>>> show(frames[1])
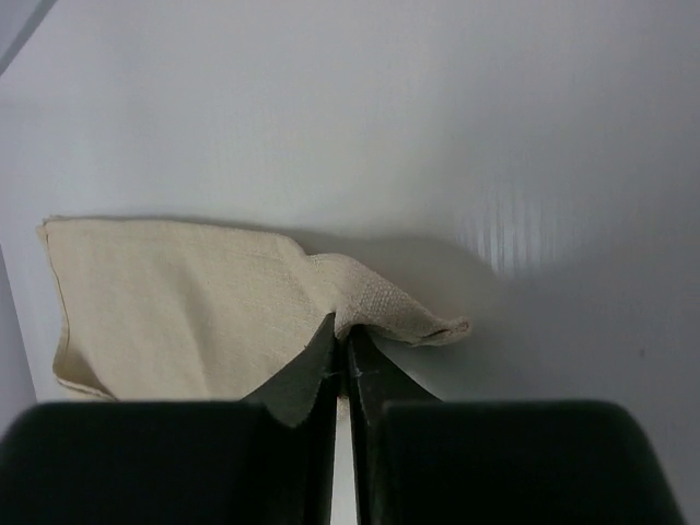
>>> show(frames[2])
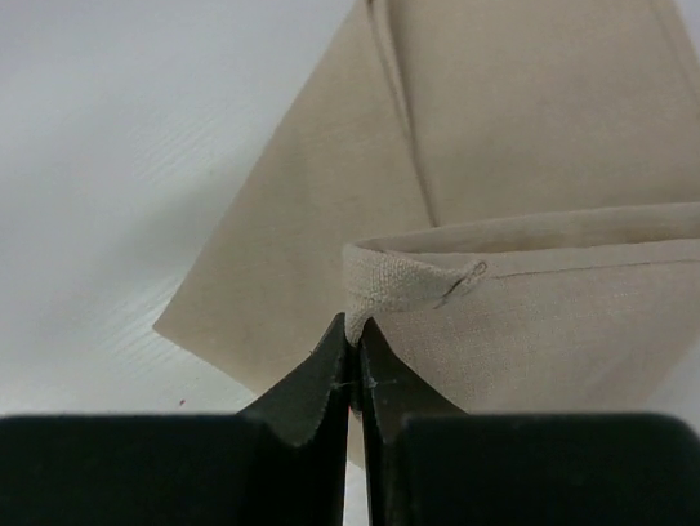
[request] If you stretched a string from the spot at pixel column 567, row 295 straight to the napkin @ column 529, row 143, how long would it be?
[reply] Approximately 3.7 inches
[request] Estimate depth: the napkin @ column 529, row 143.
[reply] Approximately 10.8 inches
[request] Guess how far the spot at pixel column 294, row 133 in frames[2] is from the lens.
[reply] Approximately 11.6 inches
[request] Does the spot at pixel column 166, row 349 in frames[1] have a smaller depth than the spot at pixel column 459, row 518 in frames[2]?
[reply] No
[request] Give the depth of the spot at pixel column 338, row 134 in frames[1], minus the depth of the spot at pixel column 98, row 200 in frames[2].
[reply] -6.9 inches
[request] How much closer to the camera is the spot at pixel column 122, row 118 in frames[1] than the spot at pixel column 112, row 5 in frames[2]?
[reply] 3.0 inches
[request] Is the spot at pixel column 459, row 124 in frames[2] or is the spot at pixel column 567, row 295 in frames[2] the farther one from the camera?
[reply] The spot at pixel column 459, row 124 in frames[2]
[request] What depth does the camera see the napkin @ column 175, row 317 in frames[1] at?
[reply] Approximately 9.4 inches
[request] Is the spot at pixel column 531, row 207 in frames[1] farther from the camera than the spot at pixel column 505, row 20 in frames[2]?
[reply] No
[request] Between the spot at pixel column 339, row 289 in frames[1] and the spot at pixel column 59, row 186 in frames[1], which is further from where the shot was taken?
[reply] The spot at pixel column 59, row 186 in frames[1]
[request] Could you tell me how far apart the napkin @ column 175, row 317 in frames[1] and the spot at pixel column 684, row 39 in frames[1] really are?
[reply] Approximately 9.3 inches
